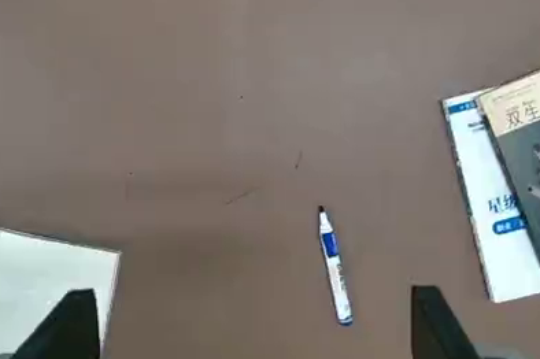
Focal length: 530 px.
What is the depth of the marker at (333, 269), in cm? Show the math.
True size ~ 13.7 cm
Edge pixels: (320, 206), (346, 325)
Size in pixels = sqrt((346 - 320)**2 + (325 - 206)**2) = 122 px
Depth = focal length * true size / size in pixels = 530 * 13.7 / 122 = 59.5 cm
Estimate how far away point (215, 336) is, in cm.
60.4
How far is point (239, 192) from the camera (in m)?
0.610
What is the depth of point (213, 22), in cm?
61.6
